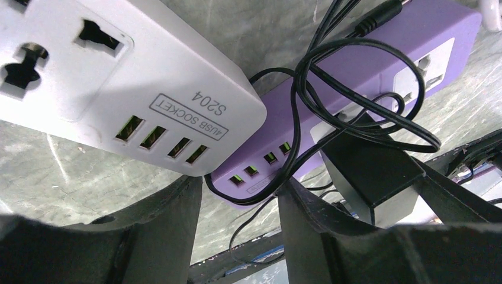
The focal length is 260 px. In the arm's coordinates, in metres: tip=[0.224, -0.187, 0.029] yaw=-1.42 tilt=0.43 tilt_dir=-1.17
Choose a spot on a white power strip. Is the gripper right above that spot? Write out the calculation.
White power strip: at (118, 76)
Where the gripper would land: (239, 173)
Error right in the image ~ -0.041 m
Error up in the image ~ 0.079 m
Image right, in the arm's axes = (cos(yaw), sin(yaw)) = (cos(-1.42), sin(-1.42)) = (0.150, -0.989)
Image up, in the arm's axes = (-sin(yaw), cos(yaw)) = (0.989, 0.150)
Move = error right * image right + error up * image up = -0.041 * (0.150, -0.989) + 0.079 * (0.989, 0.150) = (0.072, 0.052) m
Goal = tip + move = (0.224, -0.187) + (0.072, 0.052) = (0.296, -0.135) m
Length of the move = sqrt(0.072**2 + 0.052**2) = 0.089 m
Lined up (within 0.02 m)? 0.089 >= 0.02, so no
